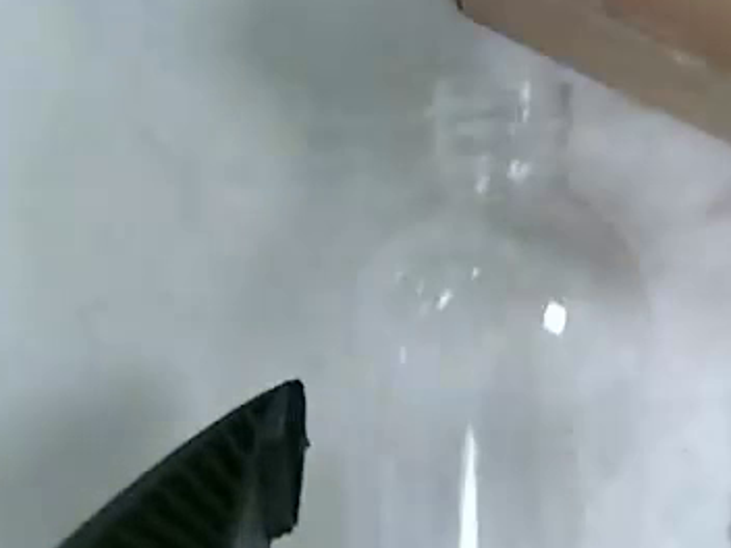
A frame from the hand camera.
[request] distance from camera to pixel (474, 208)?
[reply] 15.7 centimetres
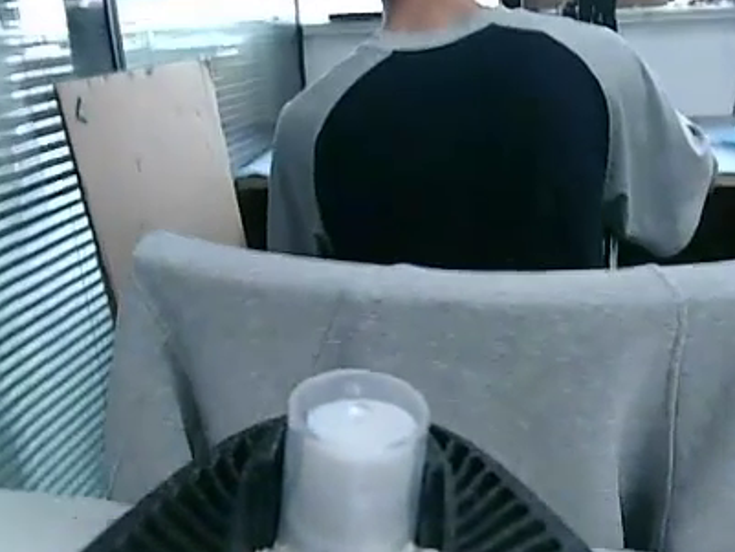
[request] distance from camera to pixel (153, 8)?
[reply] 134.7 centimetres
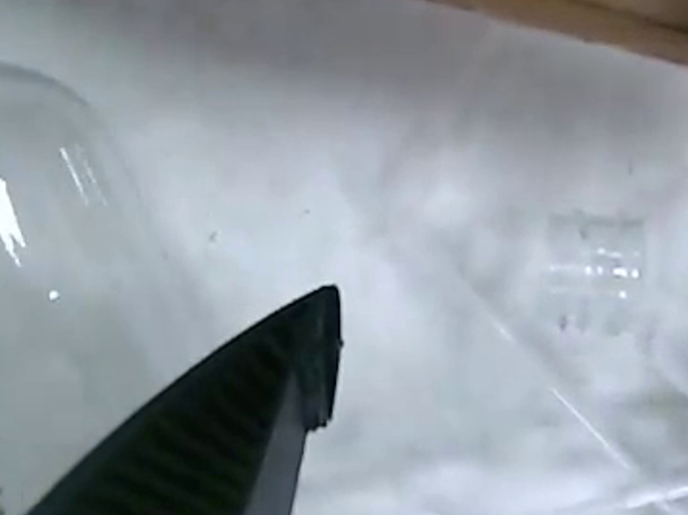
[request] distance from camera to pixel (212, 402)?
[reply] 11.0 centimetres
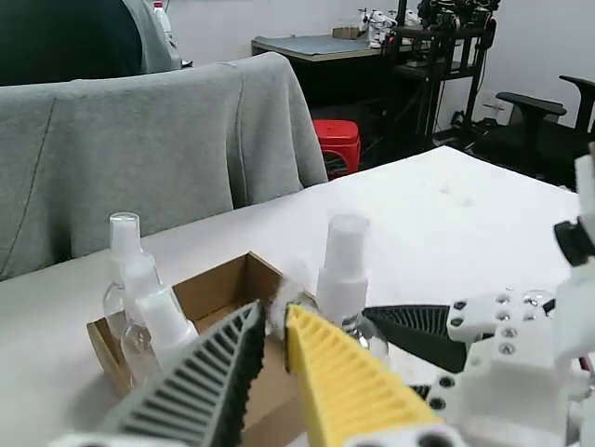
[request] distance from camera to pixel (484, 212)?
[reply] 62.6 centimetres
